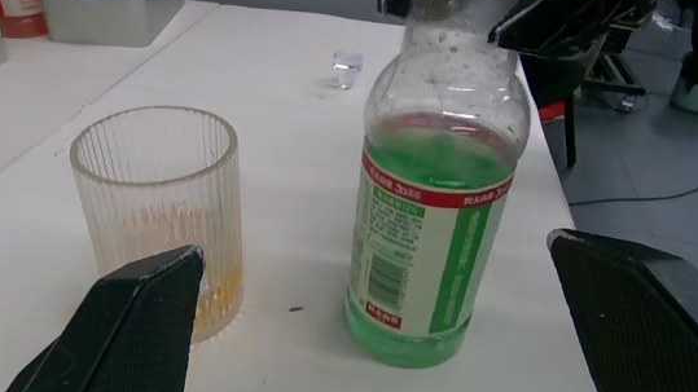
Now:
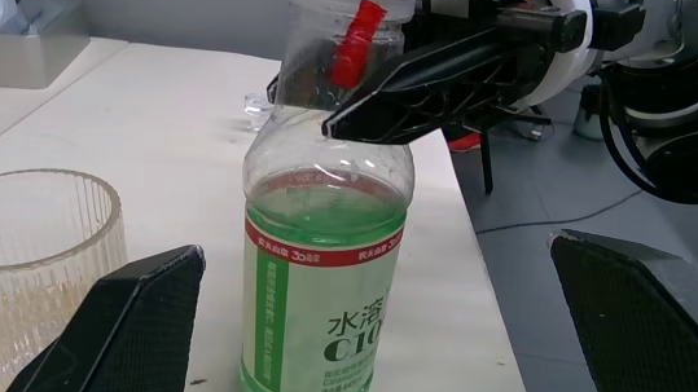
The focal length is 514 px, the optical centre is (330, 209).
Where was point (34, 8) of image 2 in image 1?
out of view
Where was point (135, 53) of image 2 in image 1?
[227, 14]
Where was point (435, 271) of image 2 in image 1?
[528, 229]
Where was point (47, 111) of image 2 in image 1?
[151, 68]
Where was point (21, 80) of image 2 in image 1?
[127, 39]
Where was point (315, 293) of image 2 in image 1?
[426, 230]
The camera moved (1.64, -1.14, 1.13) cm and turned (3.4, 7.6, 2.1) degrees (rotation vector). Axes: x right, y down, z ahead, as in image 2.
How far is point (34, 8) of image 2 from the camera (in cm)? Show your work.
In image 1: out of view, so can't triangulate
Depth by eye ~ 61.1 cm
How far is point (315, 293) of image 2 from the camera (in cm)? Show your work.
In image 1: (426, 230)
Lens distortion: small
Without the rotation = (426, 230) rotated by (-3.4, -7.6, -2.1) degrees = (358, 258)
Parallax in x = 358 - 315 = 43 px
Pixels from centre = 358 - 330 = 28 px
Depth = (focal length * move right - pixels from centre * move ahead) / parallax = (514 * 1.64 - 28 * 1.13) / 43 = (842.96 - 31.64) / 43 = 811.32 / 43 = 18.9 cm
